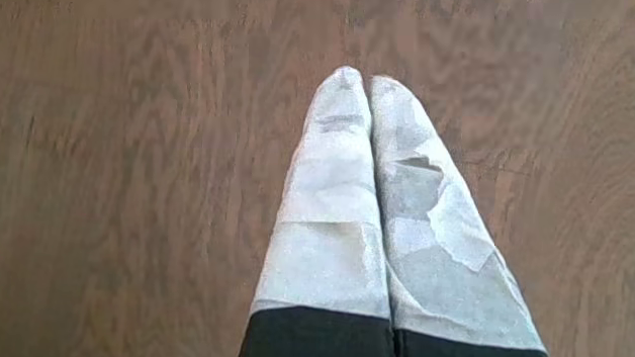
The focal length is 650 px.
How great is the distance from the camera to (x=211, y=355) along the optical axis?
0.561 metres

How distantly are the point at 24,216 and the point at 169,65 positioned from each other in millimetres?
176

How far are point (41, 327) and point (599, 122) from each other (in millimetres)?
512

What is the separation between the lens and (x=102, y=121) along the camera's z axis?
0.548m

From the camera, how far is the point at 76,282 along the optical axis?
0.552m

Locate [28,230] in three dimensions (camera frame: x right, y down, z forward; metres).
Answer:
(-0.243, 0.043, 0.548)

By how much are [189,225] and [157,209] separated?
1.19 inches

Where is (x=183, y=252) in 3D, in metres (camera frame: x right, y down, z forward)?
(-0.114, 0.062, 0.557)

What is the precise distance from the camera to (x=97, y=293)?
55.3 centimetres

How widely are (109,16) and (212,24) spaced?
88 mm

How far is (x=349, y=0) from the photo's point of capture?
557 mm

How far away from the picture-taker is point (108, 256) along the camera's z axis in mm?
553

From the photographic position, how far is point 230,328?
56.2 centimetres

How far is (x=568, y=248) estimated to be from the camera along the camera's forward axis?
583mm

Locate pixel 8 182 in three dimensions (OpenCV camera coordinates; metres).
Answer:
(-0.261, 0.003, 0.546)

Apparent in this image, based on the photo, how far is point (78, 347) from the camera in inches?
21.82

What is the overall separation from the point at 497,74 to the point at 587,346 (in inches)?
9.91

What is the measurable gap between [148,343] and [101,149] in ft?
0.552
